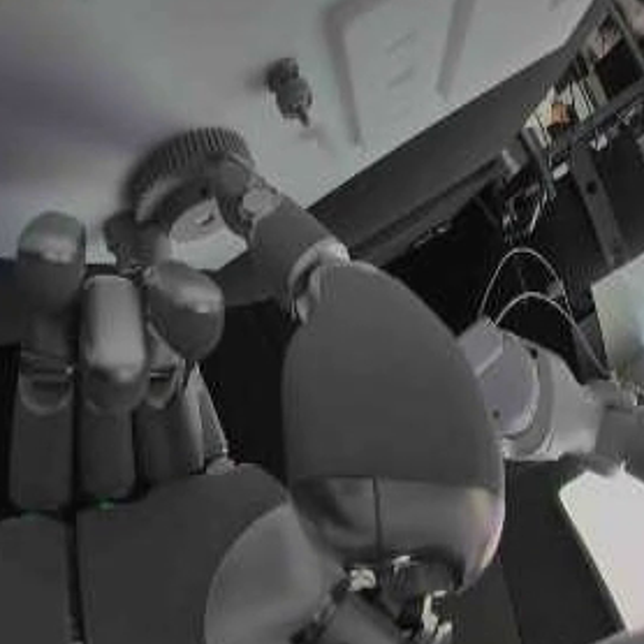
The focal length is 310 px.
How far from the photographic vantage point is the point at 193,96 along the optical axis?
0.299 feet

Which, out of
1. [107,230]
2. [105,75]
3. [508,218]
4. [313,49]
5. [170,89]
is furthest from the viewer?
[508,218]

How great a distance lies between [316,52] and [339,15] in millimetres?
18

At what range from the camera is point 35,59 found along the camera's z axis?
42 mm

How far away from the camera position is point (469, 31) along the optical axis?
13.0cm

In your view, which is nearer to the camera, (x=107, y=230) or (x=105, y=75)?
(x=105, y=75)

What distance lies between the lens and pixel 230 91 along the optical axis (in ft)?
0.327

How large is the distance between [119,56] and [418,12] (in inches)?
4.41

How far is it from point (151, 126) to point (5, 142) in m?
0.052

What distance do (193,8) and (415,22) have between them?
0.302 ft

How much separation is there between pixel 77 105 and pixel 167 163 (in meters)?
0.042

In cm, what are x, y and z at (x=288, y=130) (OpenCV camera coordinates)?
(-1.4, -7.7, 14.5)

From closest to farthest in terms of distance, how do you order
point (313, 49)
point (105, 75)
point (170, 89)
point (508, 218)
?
point (105, 75)
point (170, 89)
point (313, 49)
point (508, 218)

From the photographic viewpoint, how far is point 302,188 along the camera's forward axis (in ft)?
0.746

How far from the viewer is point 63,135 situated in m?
0.068

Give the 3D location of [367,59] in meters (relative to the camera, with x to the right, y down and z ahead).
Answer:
(0.024, -0.086, 0.114)

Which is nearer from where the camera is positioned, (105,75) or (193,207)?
(105,75)

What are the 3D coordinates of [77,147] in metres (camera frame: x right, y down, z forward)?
(-0.080, -0.048, 0.076)

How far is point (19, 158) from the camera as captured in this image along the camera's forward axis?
0.061 metres

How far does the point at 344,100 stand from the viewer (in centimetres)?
14.7

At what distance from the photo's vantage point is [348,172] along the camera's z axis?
24.7 centimetres

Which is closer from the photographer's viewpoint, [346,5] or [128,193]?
[346,5]

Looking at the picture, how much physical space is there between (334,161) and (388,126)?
1.66 inches
